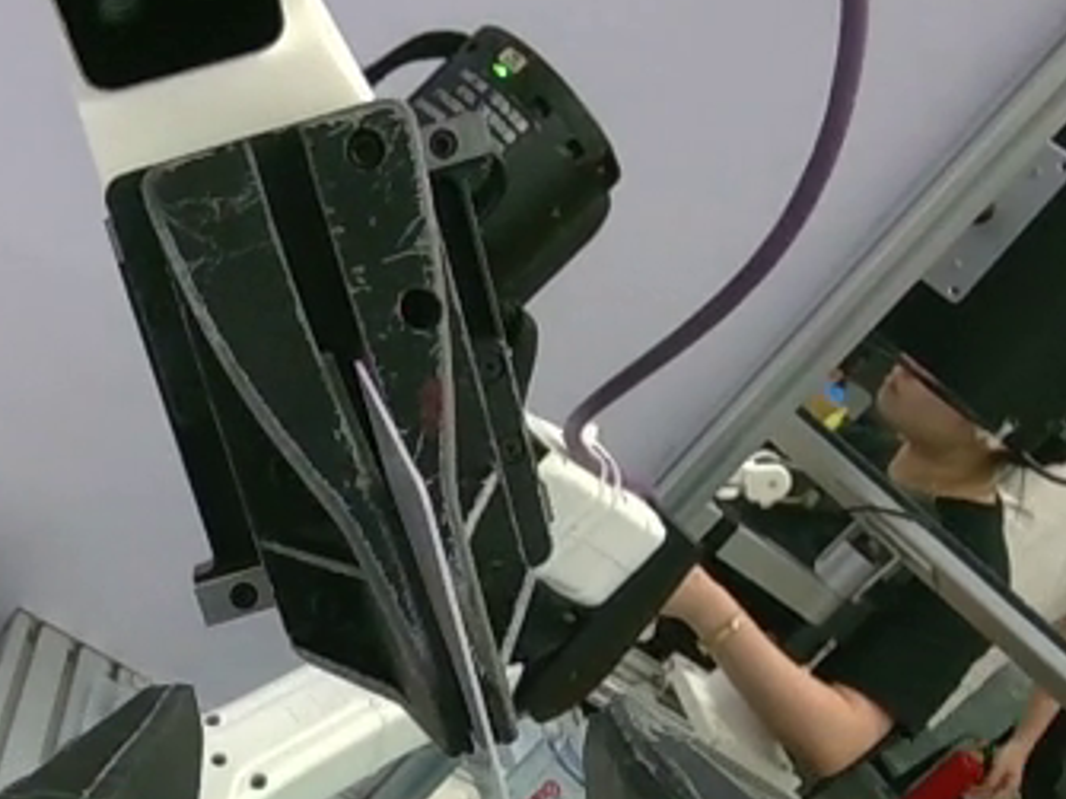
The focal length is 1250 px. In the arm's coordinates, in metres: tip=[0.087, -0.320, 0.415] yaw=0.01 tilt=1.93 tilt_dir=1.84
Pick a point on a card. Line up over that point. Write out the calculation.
Card: pixel (450, 593)
Where the gripper would land: below the image
Offset right in the image ≈ 0.012 m
Offset up in the image ≈ 0.050 m
Image right, in the arm's axes = (cos(yaw), sin(yaw)) = (cos(0.01), sin(0.01)) = (1.000, 0.010)
Image up, in the arm's axes = (-sin(yaw), cos(yaw)) = (-0.010, 1.000)
Move = offset right × image right + offset up × image up = 0.012 × (1.000, 0.010) + 0.050 × (-0.010, 1.000) = (0.011, 0.050) m
Target = tip + move = (0.087, -0.320) + (0.011, 0.050) = (0.098, -0.270) m
Distance to move = √(0.011² + 0.050²) = 0.051 m
Lined up to begin with (within 0.02 m)? 0.051 ≥ 0.02, so no
